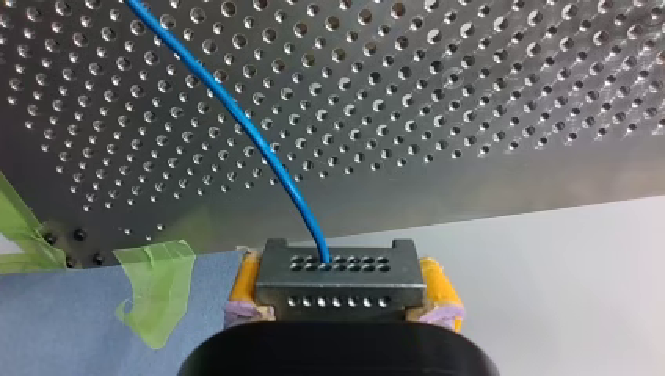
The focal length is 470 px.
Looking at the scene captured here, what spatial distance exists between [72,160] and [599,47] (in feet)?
1.199

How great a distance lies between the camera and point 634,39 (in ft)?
0.919

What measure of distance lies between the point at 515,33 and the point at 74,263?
398mm

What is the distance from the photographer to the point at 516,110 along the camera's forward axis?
31.1 centimetres

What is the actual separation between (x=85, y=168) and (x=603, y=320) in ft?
1.872

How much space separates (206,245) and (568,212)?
332 mm

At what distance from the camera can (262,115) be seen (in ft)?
1.055

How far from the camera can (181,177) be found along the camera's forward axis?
1.177 feet

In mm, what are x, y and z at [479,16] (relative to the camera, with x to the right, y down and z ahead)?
(84, -108, 276)

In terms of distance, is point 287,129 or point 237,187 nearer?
point 287,129

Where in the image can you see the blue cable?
(236,110)

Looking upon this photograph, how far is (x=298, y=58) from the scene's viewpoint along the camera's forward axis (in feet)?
0.970

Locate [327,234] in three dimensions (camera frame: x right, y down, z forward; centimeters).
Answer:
(-0.6, 2.7, 38.6)

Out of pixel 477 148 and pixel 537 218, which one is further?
pixel 537 218

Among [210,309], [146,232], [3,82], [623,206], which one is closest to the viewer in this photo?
[3,82]

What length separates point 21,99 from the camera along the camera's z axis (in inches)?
12.66

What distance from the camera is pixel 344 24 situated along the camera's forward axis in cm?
28.1

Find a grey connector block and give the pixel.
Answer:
(337, 276)

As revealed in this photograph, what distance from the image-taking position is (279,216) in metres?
0.379
